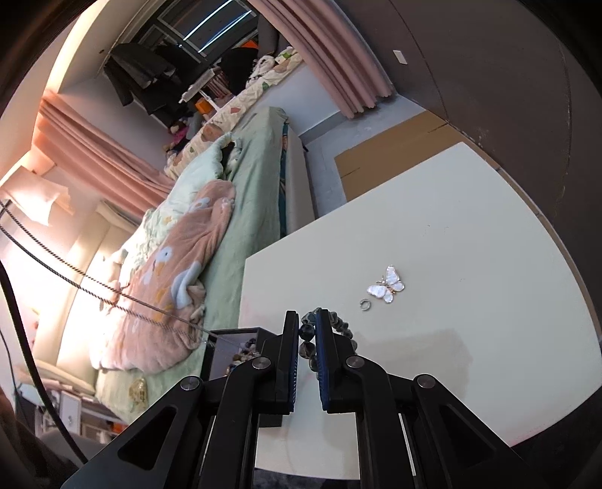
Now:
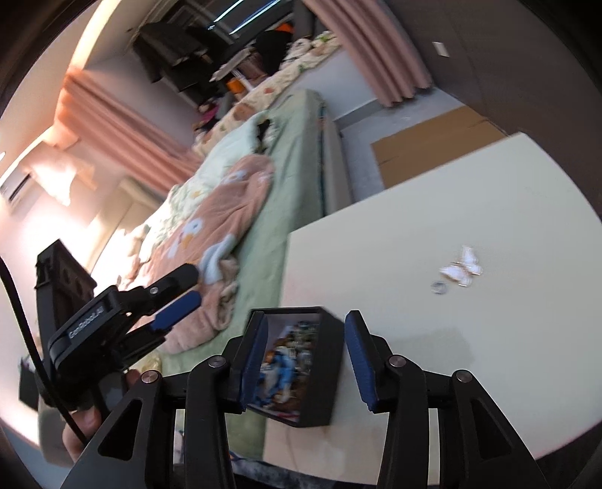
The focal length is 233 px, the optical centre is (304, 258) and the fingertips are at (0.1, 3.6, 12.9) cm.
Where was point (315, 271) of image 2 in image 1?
[265, 293]
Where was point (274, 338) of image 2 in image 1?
[233, 353]
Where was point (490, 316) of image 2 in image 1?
[410, 328]
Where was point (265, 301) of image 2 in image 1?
[226, 321]
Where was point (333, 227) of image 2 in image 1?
[283, 251]
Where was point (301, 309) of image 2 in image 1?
[247, 330]
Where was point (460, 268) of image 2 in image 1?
[384, 287]
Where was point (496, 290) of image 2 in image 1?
[417, 305]
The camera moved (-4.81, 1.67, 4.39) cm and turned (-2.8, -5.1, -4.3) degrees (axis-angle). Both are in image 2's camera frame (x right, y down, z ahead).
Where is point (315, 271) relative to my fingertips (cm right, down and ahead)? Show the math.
In image 1: (265, 293)
Lens distortion: small
Corrected for the turn = (265, 293) rotated by (2.8, 5.1, 4.3) degrees = (284, 279)
Shift in x = 284 - 315 = -31 px
Pixels from centre = 284 - 304 = -20 px
Depth = (focal length × move right - pixels from centre × move ahead) / shift = (233 × (-4.81) - (-20) × 4.39) / (-31) = (-1120.73 - (-87.8)) / (-31) = -1032.93 / (-31) = 33.3 cm
Right of the camera = (x - centre x) × depth / focal length = (315 - 304) × 33.3 / 233 = 1.6 cm
Down from the camera = (y - centre y) × depth / focal length = (271 - 258) × 33.3 / 233 = 1.9 cm
From the fingertips = (right, down, depth) - fingertips = (1.6, 1.9, 33.3) - (0.1, 3.6, 12.9) = (1.5, -1.7, 20.4) cm
If I closed now, would that point be between the fingertips? no
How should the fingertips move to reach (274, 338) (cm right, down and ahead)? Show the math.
In image 1: (233, 353)
Lens distortion: too large to triangulate
Estimated depth ≈ 27.7 cm
Right of the camera ≈ -3.8 cm
Down from the camera ≈ 9.9 cm
From the fingertips = (right, down, depth) - fingertips = (-3.8, 9.9, 27.7) - (0.1, 3.6, 12.9) = (-3.9, 6.3, 14.8) cm
If I closed now, would that point be between the fingertips? no
